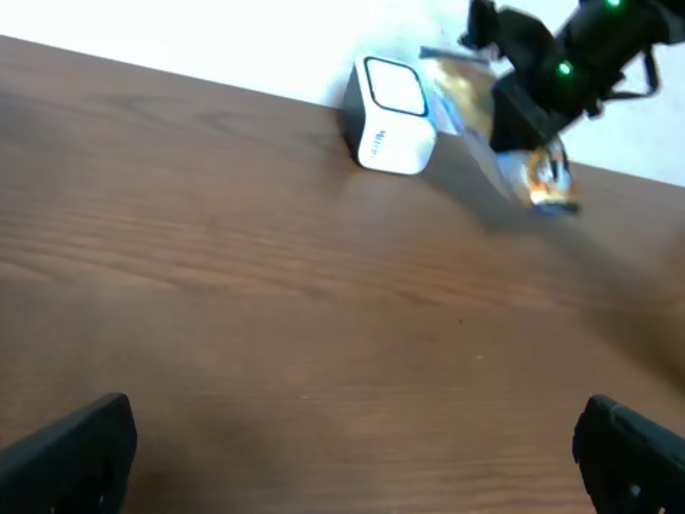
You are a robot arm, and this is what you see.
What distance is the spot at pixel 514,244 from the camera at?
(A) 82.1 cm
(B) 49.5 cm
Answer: B
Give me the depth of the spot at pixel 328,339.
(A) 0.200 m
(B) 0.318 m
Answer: B
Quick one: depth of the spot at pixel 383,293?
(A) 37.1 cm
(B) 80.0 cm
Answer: A
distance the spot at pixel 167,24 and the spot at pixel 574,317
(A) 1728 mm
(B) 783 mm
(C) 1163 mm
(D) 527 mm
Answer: D
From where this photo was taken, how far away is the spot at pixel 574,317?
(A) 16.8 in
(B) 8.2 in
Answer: A
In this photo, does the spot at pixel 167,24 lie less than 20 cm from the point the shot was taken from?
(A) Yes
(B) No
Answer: B
